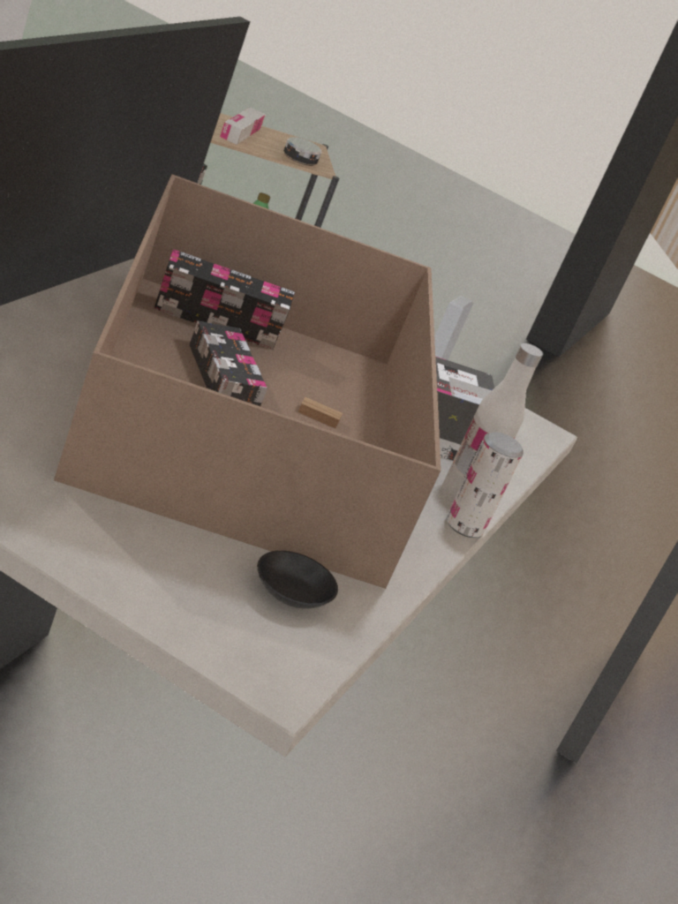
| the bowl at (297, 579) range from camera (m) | 1.6 |
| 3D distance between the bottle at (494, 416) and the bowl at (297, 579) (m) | 0.4 |
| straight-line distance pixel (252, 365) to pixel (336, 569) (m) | 0.4 |
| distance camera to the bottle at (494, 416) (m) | 1.8 |
